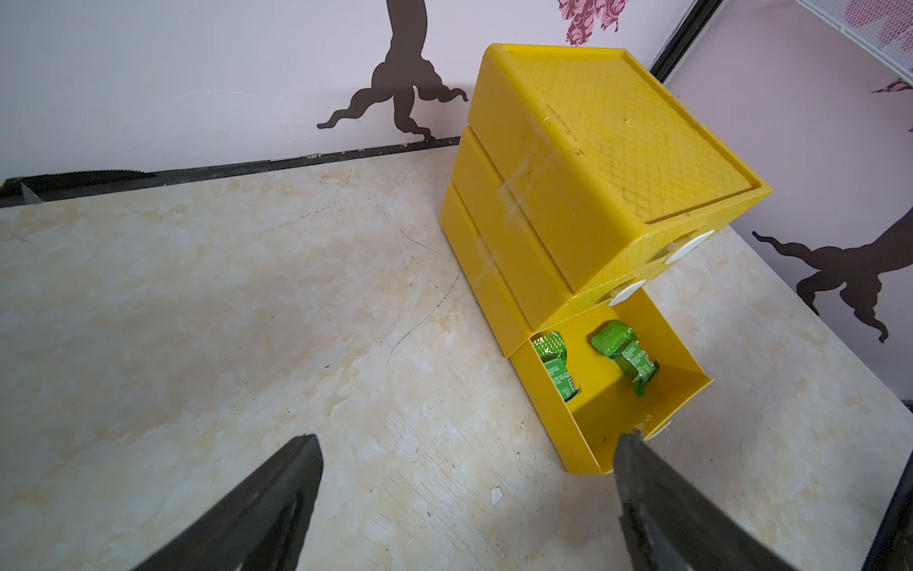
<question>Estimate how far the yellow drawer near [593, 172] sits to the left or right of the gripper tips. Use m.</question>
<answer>right by 0.089 metres</answer>
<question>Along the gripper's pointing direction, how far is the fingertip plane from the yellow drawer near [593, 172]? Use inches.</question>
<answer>approx. 6.1 inches</answer>
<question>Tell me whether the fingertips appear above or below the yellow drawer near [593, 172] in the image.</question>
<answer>below</answer>
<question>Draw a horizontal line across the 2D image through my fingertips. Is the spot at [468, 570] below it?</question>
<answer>yes</answer>
